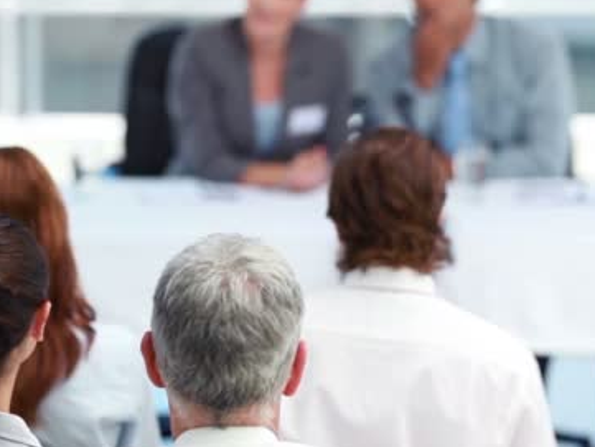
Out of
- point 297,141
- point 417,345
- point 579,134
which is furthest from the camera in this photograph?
point 579,134

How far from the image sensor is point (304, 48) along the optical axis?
23.3 ft

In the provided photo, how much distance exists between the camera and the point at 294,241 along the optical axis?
579 cm

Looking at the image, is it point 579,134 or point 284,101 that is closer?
point 284,101

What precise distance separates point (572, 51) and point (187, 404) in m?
20.5

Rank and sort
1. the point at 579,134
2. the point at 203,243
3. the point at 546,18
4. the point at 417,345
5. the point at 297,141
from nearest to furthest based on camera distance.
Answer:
the point at 203,243
the point at 417,345
the point at 297,141
the point at 579,134
the point at 546,18

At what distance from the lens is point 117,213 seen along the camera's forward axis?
6136mm

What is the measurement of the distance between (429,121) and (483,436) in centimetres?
337

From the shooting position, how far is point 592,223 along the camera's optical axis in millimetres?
5997

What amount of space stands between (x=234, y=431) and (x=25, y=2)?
7290 mm

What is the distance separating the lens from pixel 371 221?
163 inches

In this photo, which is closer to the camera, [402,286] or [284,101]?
[402,286]

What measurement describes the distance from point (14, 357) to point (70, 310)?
824 millimetres

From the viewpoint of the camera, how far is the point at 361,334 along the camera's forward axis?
394 cm

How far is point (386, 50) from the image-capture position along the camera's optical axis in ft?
24.1

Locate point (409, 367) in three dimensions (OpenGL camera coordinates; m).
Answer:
(0.15, -0.20, -3.85)

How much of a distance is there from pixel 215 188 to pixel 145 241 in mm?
778

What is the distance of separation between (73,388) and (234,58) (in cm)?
320

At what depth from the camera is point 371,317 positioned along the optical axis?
13.0 feet

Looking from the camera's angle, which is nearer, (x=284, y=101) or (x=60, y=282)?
(x=60, y=282)

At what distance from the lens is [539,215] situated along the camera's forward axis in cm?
614

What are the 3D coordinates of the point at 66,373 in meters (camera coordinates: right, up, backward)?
(-0.32, -0.21, -3.95)

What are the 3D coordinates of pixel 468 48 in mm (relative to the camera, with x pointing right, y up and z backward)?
(438, 446, -7170)
